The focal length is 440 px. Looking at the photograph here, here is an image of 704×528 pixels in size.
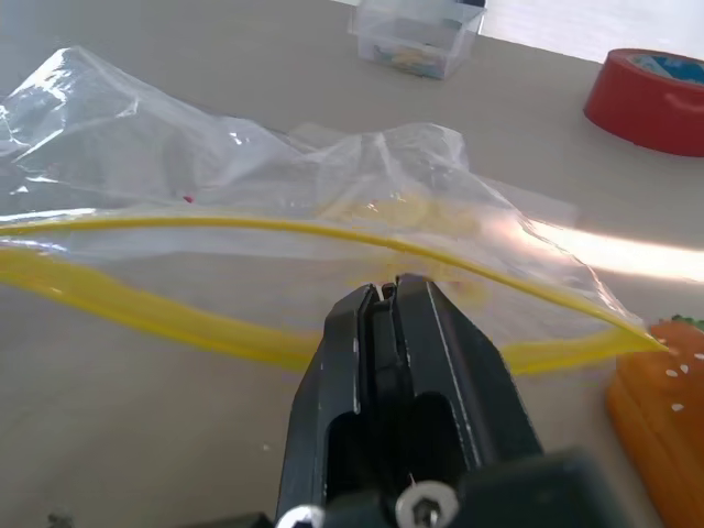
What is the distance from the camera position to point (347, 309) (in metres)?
0.08

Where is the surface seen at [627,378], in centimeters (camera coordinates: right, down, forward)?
(8.7, 3.6, 13.2)

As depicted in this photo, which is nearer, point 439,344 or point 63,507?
point 439,344

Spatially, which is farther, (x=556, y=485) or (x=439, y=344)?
(x=439, y=344)

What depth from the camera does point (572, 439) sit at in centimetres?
12.7

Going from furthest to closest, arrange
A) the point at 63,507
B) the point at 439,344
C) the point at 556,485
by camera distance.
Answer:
the point at 63,507 → the point at 439,344 → the point at 556,485

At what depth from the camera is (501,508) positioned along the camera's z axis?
0.158ft

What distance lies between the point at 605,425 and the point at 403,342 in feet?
0.32

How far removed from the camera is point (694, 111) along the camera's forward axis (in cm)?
31.3

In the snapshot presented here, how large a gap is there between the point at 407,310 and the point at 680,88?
35.5 centimetres

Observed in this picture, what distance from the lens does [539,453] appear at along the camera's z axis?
2.32 inches

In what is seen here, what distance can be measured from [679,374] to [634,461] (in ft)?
0.10

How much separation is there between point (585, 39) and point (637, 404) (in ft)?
1.99

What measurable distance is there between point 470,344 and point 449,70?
0.39m

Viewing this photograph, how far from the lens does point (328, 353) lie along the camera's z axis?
7.4 centimetres

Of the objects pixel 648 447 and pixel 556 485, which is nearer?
pixel 556 485

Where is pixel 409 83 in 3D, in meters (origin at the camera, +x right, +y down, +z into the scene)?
(0.056, -0.160, 0.382)

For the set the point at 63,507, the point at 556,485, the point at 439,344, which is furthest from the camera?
the point at 63,507

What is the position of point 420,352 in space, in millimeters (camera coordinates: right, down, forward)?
(12, 14, 68)

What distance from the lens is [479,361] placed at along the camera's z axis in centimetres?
6.6

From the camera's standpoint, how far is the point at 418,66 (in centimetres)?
39.8

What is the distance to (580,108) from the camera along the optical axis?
0.40m

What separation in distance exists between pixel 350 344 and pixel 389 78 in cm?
35.8
